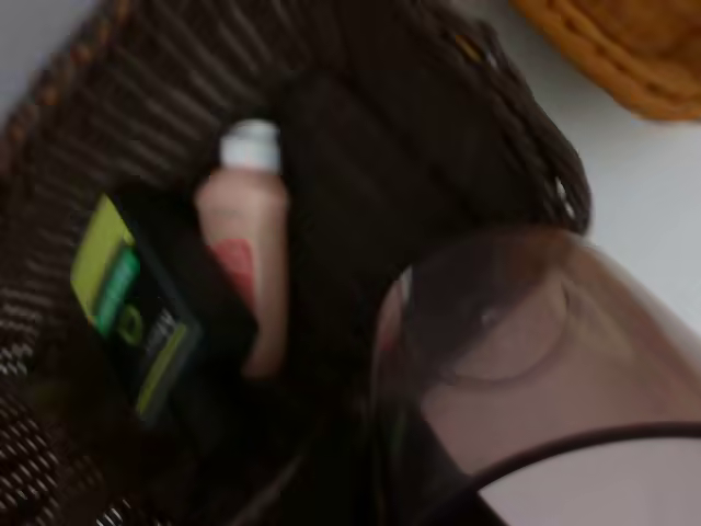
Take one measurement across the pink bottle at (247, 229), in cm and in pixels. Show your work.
Physical size: about 11.3 cm
Edges: (230, 131), (272, 373)
Size in pixels = sqrt((272 - 230)^2 + (373 - 131)^2) = 246 px
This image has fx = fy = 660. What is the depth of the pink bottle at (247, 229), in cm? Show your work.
Distance from the camera = focal length * physical size / size in pixels = 660 * 11.3 / 246 = 30.3 cm
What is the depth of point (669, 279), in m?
0.301
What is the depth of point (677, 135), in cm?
30.0
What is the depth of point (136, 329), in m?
0.282
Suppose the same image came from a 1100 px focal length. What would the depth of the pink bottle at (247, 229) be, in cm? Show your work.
Distance from the camera = focal length * physical size / size in pixels = 1100 * 11.3 / 246 = 50.5 cm
